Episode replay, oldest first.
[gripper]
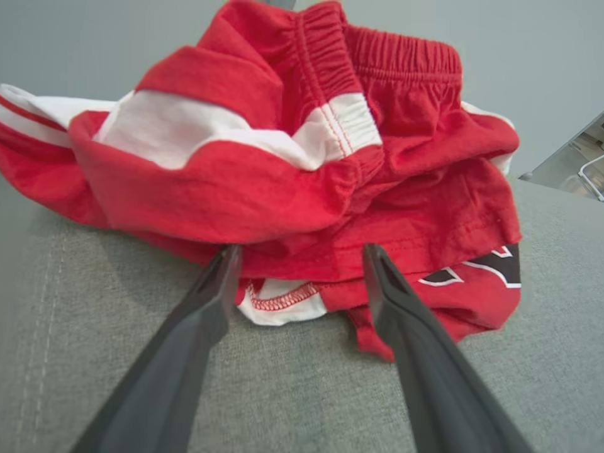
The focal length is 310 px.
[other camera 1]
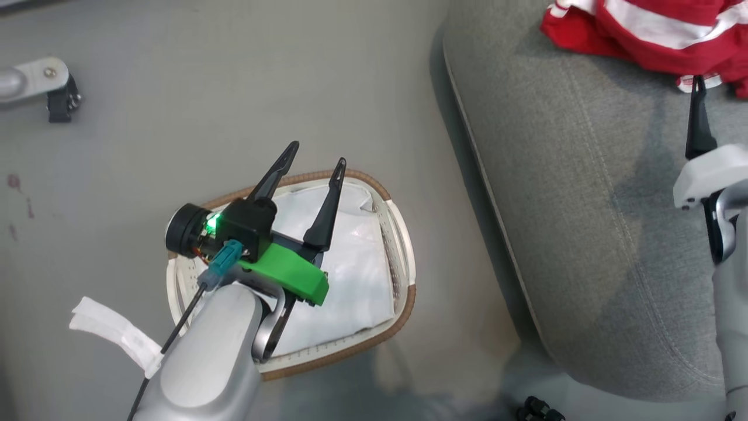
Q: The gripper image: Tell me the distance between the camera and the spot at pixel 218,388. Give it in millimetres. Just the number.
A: 129
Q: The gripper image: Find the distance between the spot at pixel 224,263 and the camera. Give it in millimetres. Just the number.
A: 96
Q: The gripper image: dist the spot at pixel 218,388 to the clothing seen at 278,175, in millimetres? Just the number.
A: 94
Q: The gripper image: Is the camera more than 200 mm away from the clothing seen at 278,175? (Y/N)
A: N
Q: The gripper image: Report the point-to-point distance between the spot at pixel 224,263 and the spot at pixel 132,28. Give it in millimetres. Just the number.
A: 470
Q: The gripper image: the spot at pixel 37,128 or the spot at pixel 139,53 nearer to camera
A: spot at pixel 37,128
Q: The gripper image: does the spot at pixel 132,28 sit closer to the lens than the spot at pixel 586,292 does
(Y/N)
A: N
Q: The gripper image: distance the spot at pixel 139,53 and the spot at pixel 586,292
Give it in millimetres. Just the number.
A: 623
